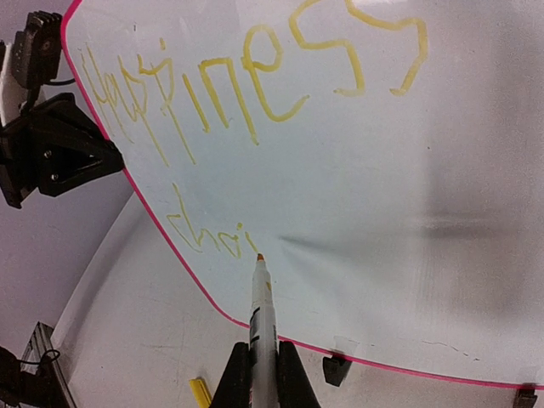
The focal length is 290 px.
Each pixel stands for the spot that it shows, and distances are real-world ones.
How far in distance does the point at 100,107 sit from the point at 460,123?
0.197 metres

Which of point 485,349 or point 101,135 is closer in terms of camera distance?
point 485,349

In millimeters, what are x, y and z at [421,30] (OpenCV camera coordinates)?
(44, -49, 65)

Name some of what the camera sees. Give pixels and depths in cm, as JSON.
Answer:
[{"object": "marker", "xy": [261, 297], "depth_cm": 11.3}]

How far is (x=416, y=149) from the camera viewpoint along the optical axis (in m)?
0.088

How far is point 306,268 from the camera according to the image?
16.0 cm

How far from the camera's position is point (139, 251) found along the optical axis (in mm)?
481

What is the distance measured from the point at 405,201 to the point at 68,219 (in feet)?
2.145

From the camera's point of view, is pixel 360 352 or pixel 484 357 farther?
pixel 360 352

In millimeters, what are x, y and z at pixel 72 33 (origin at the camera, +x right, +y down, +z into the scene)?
(-123, -109, 136)

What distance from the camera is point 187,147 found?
147mm

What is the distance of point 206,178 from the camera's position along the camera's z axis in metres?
0.154

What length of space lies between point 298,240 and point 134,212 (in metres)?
0.515

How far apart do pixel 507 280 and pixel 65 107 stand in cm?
30.4

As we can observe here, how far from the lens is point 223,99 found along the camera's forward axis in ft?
0.379

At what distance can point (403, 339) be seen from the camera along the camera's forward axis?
154mm

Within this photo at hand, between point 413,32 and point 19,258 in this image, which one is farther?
point 19,258

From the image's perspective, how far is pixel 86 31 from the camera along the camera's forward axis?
0.128m
